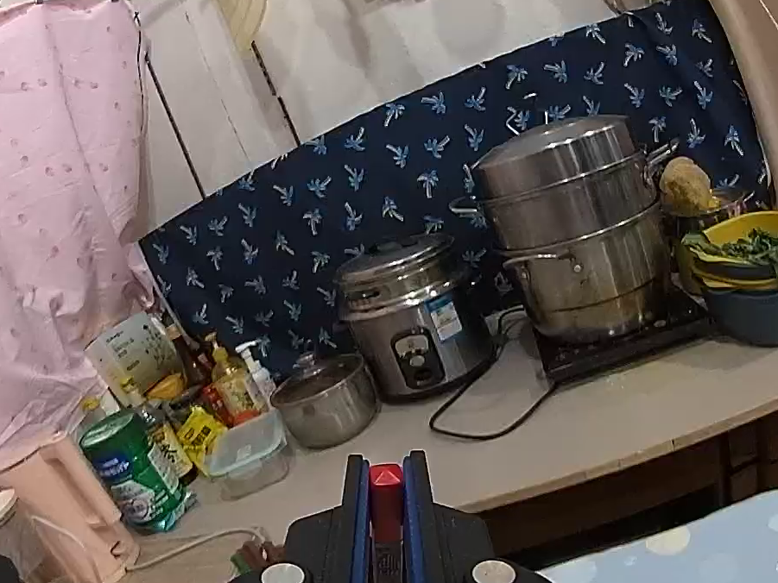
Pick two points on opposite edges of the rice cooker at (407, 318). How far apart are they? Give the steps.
True span ≈ 22.0 cm
Endpoints: (353, 336), (471, 297)
Span in pixels = √((471 − 353)² + (336 − 297)²) = 124 px
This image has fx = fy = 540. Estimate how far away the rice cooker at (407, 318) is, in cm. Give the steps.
Depth = focal length × true span ÷ span in pixels = 540 × 22.0 ÷ 124 = 95.8 cm
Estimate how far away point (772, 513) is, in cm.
41.9
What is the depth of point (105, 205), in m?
1.091
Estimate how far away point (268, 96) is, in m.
1.173
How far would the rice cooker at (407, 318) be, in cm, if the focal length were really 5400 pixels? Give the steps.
Depth = focal length × true span ÷ span in pixels = 5400 × 22.0 ÷ 124 = 958.1 cm
